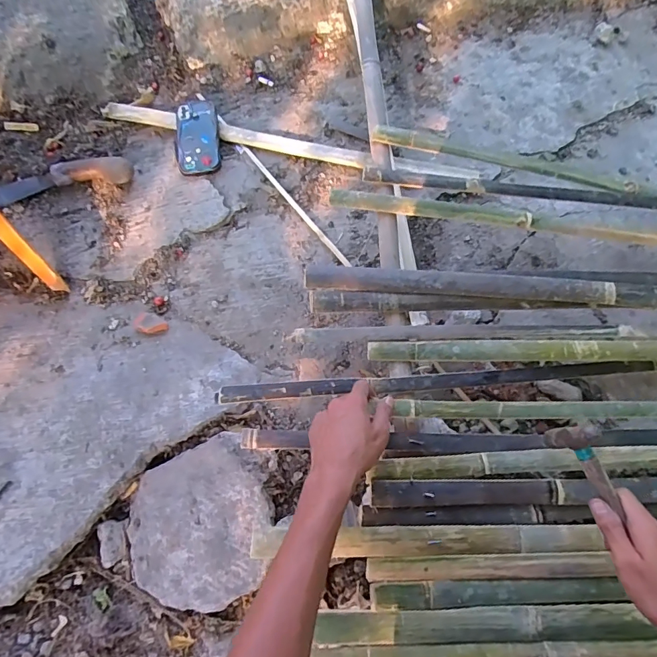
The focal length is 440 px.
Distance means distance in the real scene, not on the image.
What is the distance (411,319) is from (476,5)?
0.825m

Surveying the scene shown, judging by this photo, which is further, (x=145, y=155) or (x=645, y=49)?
(x=645, y=49)

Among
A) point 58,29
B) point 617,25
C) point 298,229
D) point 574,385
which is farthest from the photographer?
point 617,25

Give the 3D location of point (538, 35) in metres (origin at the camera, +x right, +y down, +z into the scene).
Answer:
(0.486, -0.678, 1.014)

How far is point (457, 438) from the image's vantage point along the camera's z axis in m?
0.580

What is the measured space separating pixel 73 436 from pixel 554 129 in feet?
3.424

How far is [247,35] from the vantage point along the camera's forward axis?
966 millimetres

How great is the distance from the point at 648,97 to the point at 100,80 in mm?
1173

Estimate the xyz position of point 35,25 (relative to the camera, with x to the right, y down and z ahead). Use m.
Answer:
(-0.612, -0.632, 0.913)

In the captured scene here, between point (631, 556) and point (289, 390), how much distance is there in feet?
1.373

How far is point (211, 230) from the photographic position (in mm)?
810

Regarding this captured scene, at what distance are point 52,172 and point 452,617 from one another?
0.978 m

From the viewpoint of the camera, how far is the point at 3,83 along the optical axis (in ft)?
2.946

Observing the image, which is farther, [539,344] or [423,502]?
[539,344]

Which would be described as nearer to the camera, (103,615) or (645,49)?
(103,615)

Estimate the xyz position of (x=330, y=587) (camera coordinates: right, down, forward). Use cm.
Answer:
(0.3, 34.1, 57.6)

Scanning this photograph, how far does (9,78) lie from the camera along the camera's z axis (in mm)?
899

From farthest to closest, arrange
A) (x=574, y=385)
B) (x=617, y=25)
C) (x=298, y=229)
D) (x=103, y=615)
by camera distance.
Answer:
1. (x=617, y=25)
2. (x=298, y=229)
3. (x=574, y=385)
4. (x=103, y=615)

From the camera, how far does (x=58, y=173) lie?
83.8 cm

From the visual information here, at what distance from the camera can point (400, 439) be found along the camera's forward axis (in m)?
0.579

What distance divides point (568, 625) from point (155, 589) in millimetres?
503

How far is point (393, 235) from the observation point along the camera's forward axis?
708mm

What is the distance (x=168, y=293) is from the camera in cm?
76.2
